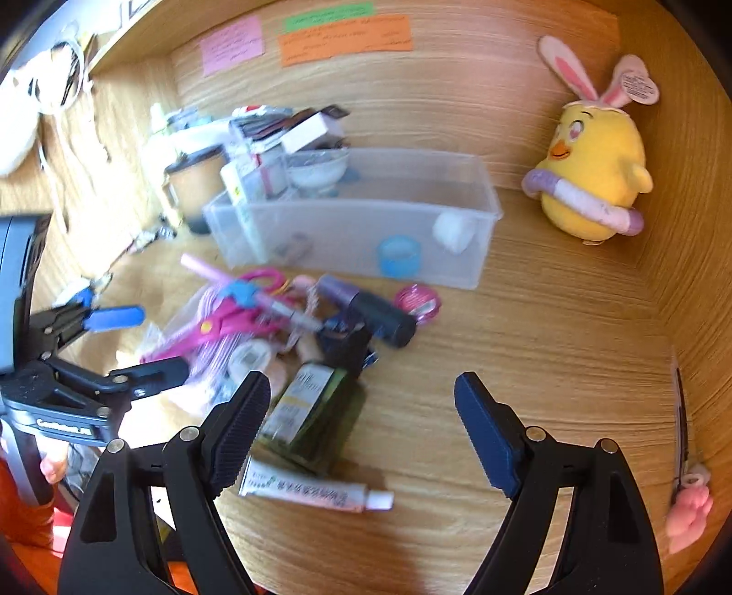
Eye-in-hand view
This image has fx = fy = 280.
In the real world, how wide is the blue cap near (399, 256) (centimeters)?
Around 3.5 cm, I'd say.
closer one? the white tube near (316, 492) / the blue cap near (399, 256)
The white tube, it seems.
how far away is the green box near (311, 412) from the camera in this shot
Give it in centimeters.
12.1 cm, roughly.
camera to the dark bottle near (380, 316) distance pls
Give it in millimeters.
That's 183 mm.
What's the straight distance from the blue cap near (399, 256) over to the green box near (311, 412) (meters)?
Around 0.143 m, point to point.
